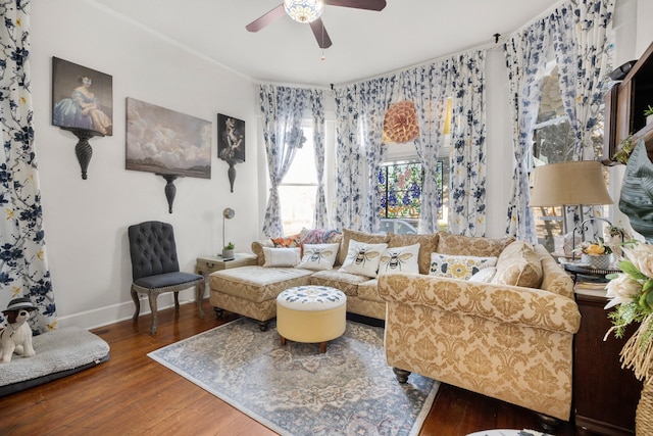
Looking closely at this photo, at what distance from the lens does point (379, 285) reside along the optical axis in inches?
76.2

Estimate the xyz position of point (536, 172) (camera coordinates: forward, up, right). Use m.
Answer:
(2.25, 0.35, 1.58)

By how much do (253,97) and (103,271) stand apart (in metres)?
2.99

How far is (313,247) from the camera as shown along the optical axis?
367cm

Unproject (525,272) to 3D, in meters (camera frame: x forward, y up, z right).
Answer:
(1.61, -0.29, 1.08)

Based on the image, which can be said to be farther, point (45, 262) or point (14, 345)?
point (45, 262)

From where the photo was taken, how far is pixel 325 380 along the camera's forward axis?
2010 millimetres

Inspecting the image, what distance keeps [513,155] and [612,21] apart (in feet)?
4.22

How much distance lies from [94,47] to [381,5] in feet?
8.80

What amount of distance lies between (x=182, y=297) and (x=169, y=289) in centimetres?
88

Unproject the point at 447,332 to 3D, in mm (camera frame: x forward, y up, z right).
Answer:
(1729, -662, 701)

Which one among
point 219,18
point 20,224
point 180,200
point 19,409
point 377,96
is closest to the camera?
point 19,409

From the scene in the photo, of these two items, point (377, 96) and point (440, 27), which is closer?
point (440, 27)

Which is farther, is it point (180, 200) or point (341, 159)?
point (341, 159)

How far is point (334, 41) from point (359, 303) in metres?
2.89

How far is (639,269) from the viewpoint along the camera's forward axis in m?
0.74

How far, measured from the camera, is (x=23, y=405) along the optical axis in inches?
69.1

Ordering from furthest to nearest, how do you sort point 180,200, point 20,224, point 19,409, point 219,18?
point 180,200 → point 219,18 → point 20,224 → point 19,409

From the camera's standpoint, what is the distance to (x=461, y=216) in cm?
359

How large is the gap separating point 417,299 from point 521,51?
304 centimetres

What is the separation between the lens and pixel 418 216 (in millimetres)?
4156

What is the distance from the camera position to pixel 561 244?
2.51 metres

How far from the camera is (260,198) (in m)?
4.62
